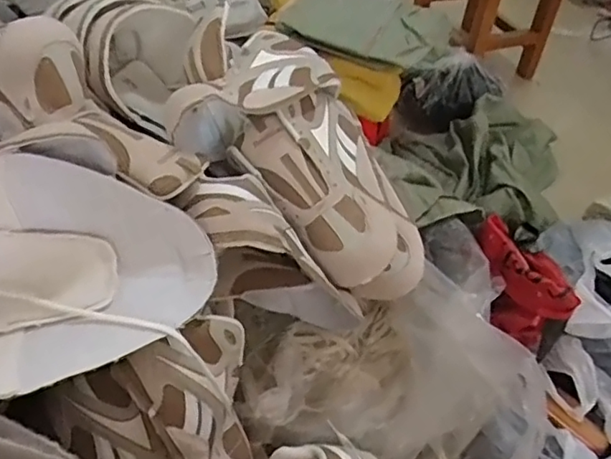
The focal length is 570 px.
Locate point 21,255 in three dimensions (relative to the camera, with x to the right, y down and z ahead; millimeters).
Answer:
(-239, 22, 479)

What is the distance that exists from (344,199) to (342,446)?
270 millimetres

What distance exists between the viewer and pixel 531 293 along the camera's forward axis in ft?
2.242

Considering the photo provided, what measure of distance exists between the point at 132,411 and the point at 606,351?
0.599 m

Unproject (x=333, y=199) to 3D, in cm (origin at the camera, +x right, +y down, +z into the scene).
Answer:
(3.0, -3.2, 61.2)

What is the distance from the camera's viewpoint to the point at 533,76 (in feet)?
4.613

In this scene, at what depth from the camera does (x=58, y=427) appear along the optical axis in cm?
50.7

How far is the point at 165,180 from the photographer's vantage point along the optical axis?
1.721 feet

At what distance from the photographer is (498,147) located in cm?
109.8

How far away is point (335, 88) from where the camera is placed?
2.243ft

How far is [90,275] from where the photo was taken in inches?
19.29

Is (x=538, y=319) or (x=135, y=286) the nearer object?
(x=135, y=286)

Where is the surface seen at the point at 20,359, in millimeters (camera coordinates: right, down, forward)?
(-223, 102, 444)

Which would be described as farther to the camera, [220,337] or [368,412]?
[368,412]

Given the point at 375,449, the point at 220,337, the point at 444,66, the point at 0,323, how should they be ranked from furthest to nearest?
1. the point at 444,66
2. the point at 375,449
3. the point at 220,337
4. the point at 0,323

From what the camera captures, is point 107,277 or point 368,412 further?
point 368,412

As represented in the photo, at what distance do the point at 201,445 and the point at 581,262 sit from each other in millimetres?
549

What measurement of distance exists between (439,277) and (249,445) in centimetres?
29.8

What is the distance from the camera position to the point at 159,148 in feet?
1.788

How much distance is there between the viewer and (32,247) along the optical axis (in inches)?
18.94

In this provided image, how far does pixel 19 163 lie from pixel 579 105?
4.299 feet

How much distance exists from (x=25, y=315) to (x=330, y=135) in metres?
0.360

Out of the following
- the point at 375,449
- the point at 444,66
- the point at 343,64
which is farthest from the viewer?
the point at 444,66
